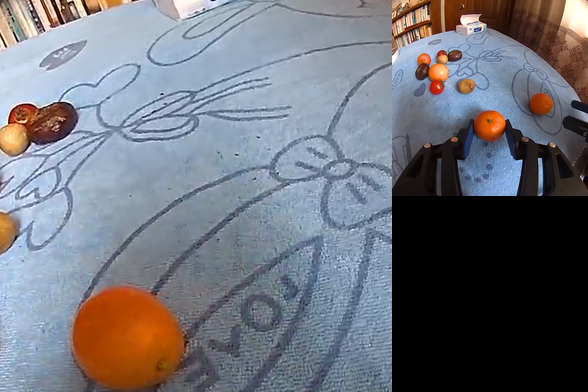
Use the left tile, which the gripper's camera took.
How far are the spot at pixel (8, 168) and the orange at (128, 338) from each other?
Roughly 232 mm in a straight line.
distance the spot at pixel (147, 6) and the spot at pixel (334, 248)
I get 483 mm.
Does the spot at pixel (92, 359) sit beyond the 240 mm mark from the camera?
Nope.
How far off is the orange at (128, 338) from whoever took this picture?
Close to 138 mm.
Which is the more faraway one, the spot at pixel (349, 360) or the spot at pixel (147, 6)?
That would be the spot at pixel (147, 6).
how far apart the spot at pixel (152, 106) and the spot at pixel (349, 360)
Best guess: 235 mm.
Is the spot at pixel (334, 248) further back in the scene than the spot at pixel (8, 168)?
Nope.
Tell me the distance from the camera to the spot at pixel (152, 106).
Its depth is about 320 mm.
